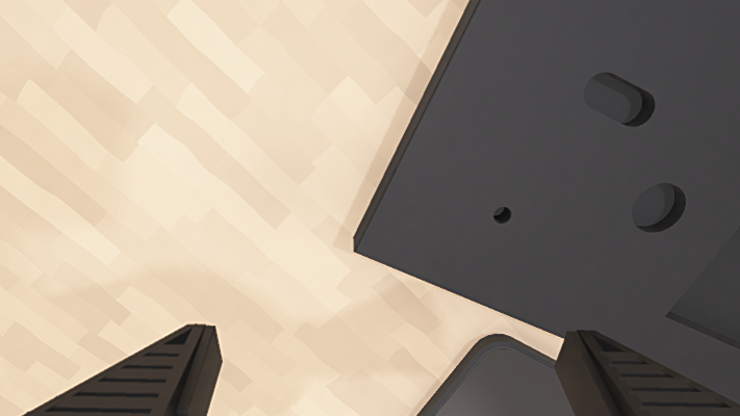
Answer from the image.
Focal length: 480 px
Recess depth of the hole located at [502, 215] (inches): 0.3
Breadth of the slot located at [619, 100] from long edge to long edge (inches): 0.4
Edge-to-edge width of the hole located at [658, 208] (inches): 0.6
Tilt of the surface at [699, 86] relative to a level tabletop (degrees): 0
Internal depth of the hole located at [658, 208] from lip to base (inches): 0.2
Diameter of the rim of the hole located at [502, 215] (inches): 0.2
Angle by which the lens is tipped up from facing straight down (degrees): 19
